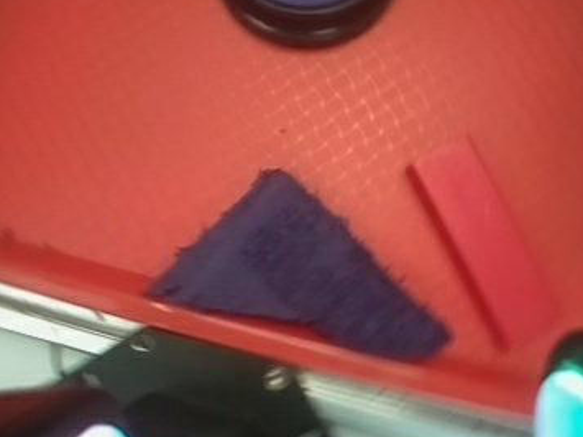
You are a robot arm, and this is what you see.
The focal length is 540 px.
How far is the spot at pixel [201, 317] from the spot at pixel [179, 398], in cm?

3.5 centimetres.

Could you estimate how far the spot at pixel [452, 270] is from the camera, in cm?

24.0 centimetres.

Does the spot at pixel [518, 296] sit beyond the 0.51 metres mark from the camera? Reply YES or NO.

NO.

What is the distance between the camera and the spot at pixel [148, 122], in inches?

10.0 inches.

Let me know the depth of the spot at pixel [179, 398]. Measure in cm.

22.9 centimetres.

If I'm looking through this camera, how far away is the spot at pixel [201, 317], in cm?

23.3 centimetres.

